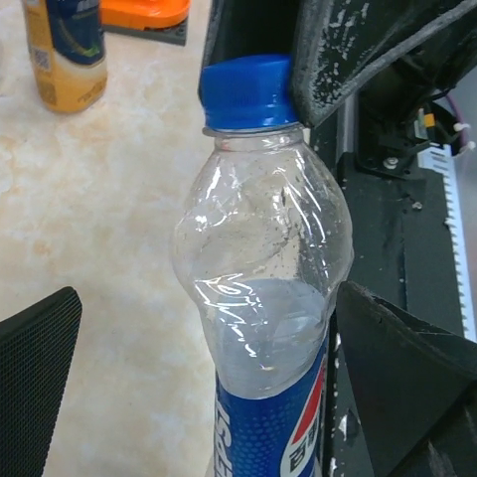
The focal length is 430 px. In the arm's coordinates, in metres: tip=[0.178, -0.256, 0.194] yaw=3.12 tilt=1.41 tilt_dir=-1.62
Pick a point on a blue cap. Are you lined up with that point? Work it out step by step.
Blue cap: at (243, 83)
Where the gripper would land if it went straight down: (208, 294)
Error right in the image: about -0.001 m
Error up in the image: about 0.032 m
Image right, in the arm's axes = (cos(yaw), sin(yaw)) = (cos(3.12), sin(3.12)) = (-1.000, 0.022)
Image up, in the arm's axes = (-sin(yaw), cos(yaw)) = (-0.022, -1.000)
Move = error right * image right + error up * image up = -0.001 * (-1.000, 0.022) + 0.032 * (-0.022, -1.000) = (0.000, -0.032) m
Goal = tip + move = (0.178, -0.256) + (0.000, -0.032) = (0.178, -0.288) m
Distance to move = sqrt(0.000^2 + (-0.032)^2) = 0.032 m
Lined up (within 0.02 m)? 0.032 >= 0.02, so no
